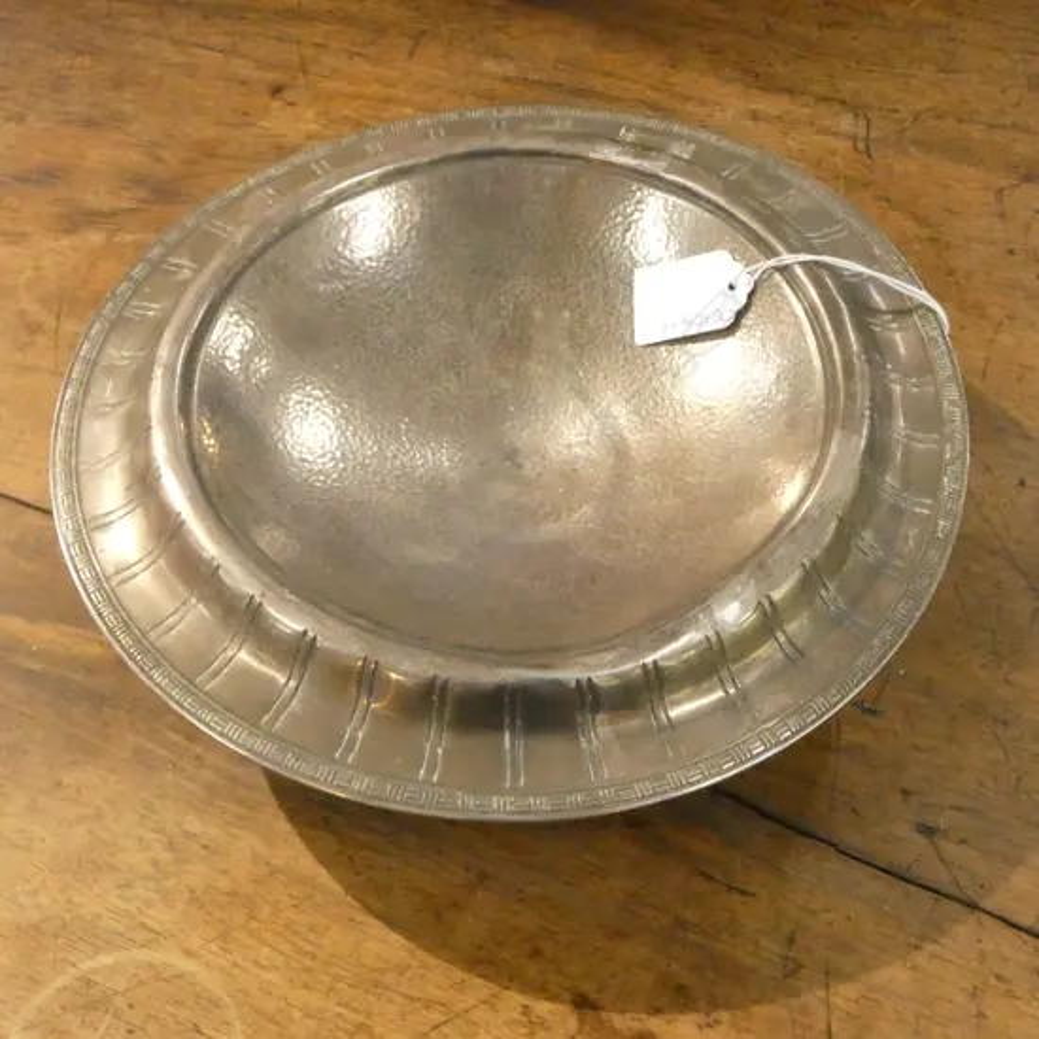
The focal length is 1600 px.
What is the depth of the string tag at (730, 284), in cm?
48.2
